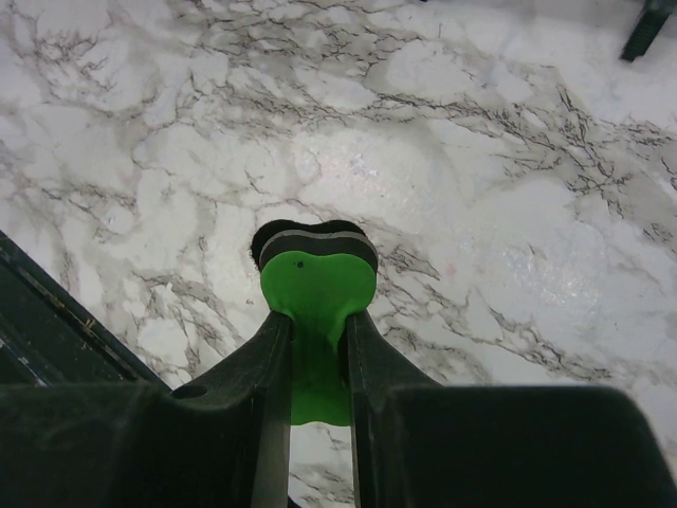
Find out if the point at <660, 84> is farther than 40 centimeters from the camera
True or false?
False
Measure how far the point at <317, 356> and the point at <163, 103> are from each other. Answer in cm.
34.8
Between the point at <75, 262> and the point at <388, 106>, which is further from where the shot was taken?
point at <75, 262>
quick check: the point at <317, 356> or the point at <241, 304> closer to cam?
point at <317, 356>
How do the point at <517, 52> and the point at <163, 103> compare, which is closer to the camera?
point at <517, 52>
